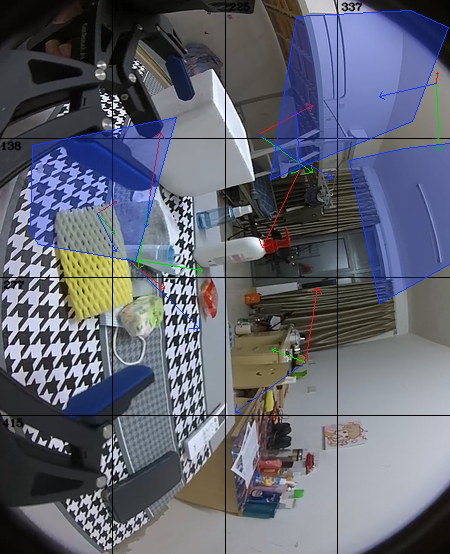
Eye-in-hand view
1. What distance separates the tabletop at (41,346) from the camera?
0.14 metres
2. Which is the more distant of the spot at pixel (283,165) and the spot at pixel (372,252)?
The spot at pixel (372,252)
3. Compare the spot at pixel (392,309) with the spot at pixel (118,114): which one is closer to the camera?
The spot at pixel (118,114)
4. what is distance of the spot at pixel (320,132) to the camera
1.48 metres
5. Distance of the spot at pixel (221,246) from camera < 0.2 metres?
No
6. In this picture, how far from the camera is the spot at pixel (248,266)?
4.02 metres
